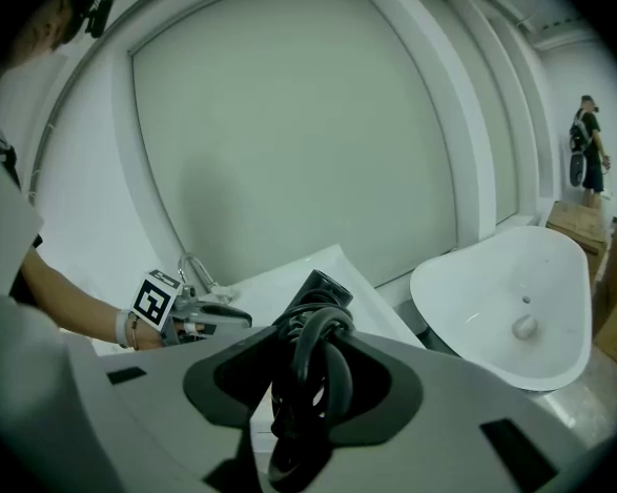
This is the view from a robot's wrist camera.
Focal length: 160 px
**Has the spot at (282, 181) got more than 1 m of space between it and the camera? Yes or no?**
no

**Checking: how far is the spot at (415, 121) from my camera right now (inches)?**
~24.4 in

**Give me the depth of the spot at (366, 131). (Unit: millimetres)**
~632 mm

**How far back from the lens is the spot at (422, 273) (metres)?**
~0.574 m

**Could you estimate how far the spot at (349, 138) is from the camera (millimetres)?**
~637 mm

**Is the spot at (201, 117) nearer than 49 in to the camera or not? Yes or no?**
yes

